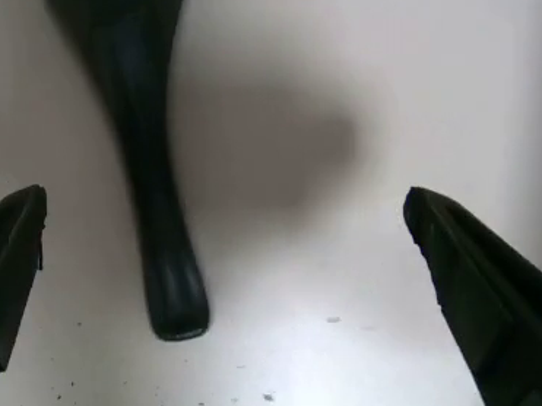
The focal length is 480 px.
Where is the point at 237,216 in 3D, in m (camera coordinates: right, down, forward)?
(-0.013, 0.005, 0.174)

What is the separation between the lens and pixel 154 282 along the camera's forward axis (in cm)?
16.3

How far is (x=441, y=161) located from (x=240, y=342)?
0.327 ft

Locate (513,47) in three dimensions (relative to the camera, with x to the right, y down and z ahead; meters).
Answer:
(0.083, -0.054, 0.183)

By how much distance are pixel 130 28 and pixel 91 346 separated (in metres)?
0.11

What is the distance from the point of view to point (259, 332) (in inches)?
7.16

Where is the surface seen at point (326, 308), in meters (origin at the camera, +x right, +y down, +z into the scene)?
(0.020, 0.040, 0.186)

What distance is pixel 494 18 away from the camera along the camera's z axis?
0.589 feet

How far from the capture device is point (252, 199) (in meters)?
0.17

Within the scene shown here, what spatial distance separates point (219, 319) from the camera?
0.18m

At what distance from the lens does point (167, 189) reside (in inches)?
6.27

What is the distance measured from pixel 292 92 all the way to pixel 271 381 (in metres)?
0.11

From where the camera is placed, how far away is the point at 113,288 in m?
0.17

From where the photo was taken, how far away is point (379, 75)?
0.18 m

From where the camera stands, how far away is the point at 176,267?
0.534 feet

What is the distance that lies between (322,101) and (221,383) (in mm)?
111

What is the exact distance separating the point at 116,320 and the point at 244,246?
0.181ft

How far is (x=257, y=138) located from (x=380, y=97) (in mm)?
46
